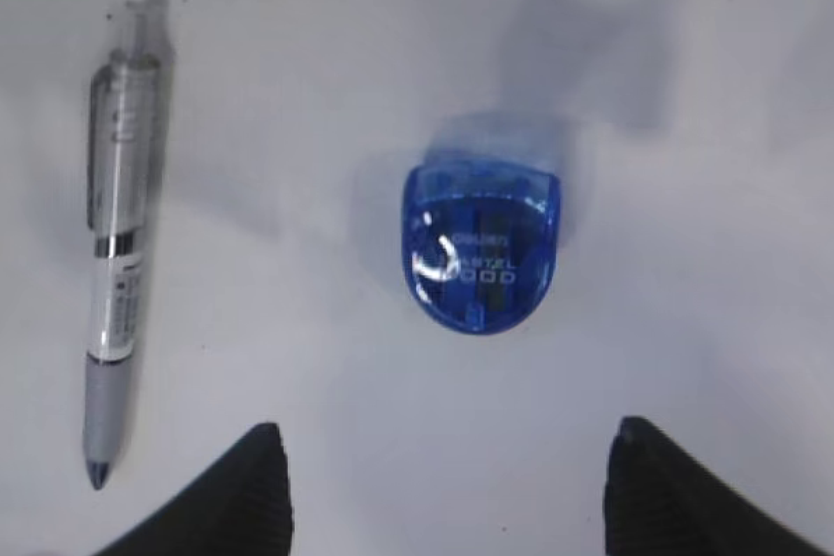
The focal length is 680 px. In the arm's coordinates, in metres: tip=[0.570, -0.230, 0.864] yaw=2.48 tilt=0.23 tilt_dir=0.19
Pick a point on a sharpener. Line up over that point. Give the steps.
Sharpener: at (482, 264)
Going straight down, the gripper lands at: (469, 293)
Gap right in the picture ≈ 0.003 m
Gap up in the picture ≈ 0.007 m
Picture right, in the arm's axes = (cos(yaw), sin(yaw)) = (cos(2.48), sin(2.48)) = (-0.789, 0.614)
Picture up, in the arm's axes = (-sin(yaw), cos(yaw)) = (-0.614, -0.789)
Move = gap right × picture right + gap up × picture up = 0.003 × (-0.789, 0.614) + 0.007 × (-0.614, -0.789) = (-0.007, -0.004) m
New position = tip + move = (0.570, -0.230) + (-0.007, -0.004) = (0.563, -0.234) m
Length of the move = √((-0.007)² + (-0.004)²) = 0.008 m
Lined up before the move (within 0.02 m)? 0.008 < 0.02, so yes
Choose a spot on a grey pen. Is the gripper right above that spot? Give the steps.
Grey pen: at (119, 253)
Going straight down, the gripper lands at: (469, 293)
Gap right in the picture ≈ -0.092 m
Gap up in the picture ≈ -0.003 m
Picture right, in the arm's axes = (cos(yaw), sin(yaw)) = (cos(2.48), sin(2.48)) = (-0.789, 0.614)
Picture up, in the arm's axes = (-sin(yaw), cos(yaw)) = (-0.614, -0.789)
Move = gap right × picture right + gap up × picture up = -0.092 × (-0.789, 0.614) + (-0.003) × (-0.614, -0.789) = (0.074, -0.054) m
New position = tip + move = (0.570, -0.230) + (0.074, -0.054) = (0.644, -0.284) m
Length of the move = √(0.074² + (-0.054)²) = 0.092 m
Lined up (within 0.02 m)? 0.092 ≥ 0.02, so no
